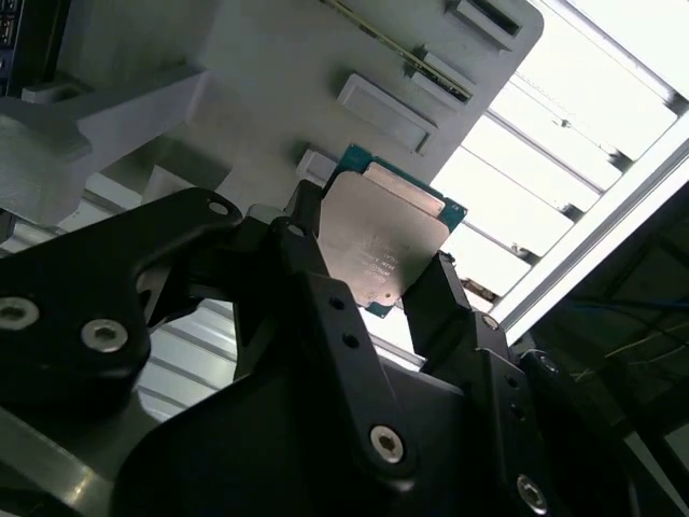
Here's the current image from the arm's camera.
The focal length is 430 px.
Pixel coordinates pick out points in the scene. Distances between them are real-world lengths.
The direct distance between pixel (129, 225) and pixel (146, 252) works out to 0.9 centimeters.
Ranking pixel (468, 198) and pixel (370, 358) by depth, the farther comes out as pixel (468, 198).
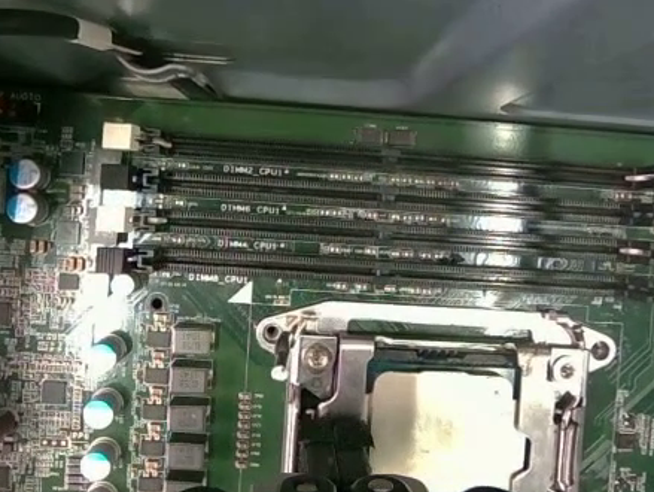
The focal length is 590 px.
The direct distance between pixel (410, 455) and pixel (571, 358) works out to 5.3 centimeters.
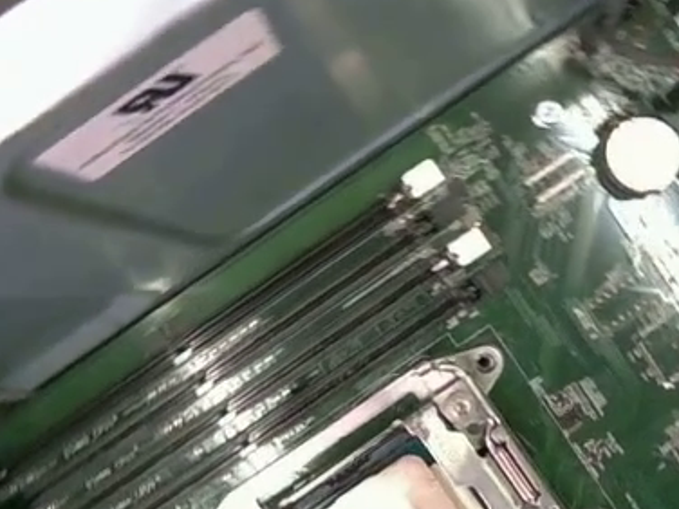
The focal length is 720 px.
The direct distance between pixel (69, 262) and pixel (206, 212) works out to 3.2 centimeters.
